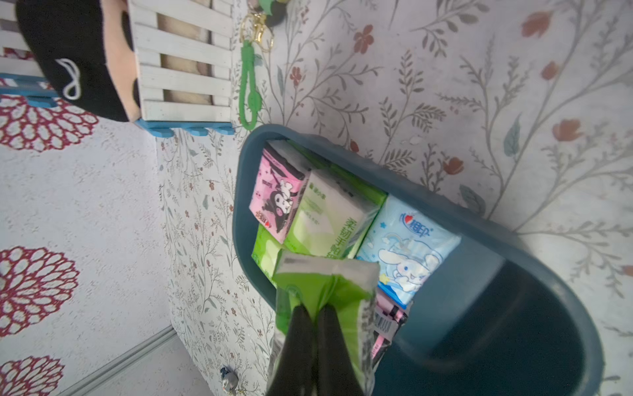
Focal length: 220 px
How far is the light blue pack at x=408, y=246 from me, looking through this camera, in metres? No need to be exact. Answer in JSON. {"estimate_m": 0.16}
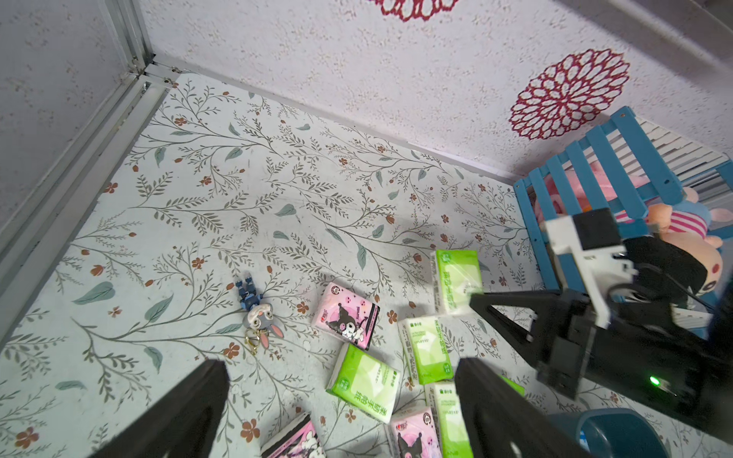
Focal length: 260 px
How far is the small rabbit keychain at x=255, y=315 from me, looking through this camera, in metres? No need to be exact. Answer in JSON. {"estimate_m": 0.28}
